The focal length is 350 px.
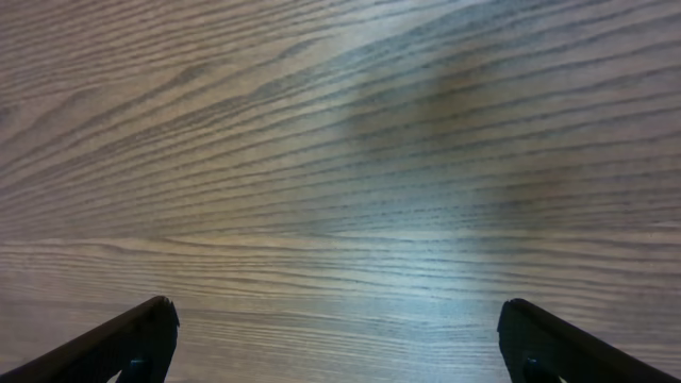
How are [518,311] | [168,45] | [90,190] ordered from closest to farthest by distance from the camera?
[518,311]
[168,45]
[90,190]

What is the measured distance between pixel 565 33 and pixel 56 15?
29.8cm

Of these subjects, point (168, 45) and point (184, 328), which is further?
point (184, 328)

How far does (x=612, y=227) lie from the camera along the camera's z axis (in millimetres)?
182

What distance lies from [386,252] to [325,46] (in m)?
0.13

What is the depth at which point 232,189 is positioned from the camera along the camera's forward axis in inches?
9.43

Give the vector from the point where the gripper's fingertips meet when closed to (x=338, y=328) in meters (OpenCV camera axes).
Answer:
(0.001, 0.071, 0.169)

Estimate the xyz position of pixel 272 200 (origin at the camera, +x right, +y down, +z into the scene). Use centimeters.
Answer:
(-4.4, 0.7, 23.4)

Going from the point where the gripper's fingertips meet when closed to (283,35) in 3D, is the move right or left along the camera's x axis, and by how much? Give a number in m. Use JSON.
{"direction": "left", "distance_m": 0.029}

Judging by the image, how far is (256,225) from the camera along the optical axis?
0.25 m

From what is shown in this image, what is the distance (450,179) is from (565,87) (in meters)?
0.07

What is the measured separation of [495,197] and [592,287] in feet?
0.26

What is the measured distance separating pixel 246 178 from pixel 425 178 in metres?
0.12

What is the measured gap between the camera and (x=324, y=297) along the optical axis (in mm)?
255

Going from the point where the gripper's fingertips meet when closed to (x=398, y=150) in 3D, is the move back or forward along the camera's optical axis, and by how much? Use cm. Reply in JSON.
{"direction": "forward", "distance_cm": 10.3}

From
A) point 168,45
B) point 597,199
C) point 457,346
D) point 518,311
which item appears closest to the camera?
point 518,311

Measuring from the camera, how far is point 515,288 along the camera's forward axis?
211 mm

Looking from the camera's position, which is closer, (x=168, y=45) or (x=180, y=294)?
(x=168, y=45)

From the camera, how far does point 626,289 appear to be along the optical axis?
0.633 feet

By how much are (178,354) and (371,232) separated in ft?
0.82

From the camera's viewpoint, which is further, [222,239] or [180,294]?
[180,294]

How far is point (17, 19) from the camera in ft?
0.76

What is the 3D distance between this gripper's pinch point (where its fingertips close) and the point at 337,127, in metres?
0.13

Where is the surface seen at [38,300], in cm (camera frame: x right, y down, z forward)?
(-32.0, 11.8, 36.6)

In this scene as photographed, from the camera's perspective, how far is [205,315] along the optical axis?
300 mm

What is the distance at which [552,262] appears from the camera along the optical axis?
0.20m

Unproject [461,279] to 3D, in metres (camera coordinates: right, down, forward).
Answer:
(0.079, 0.057, 0.219)
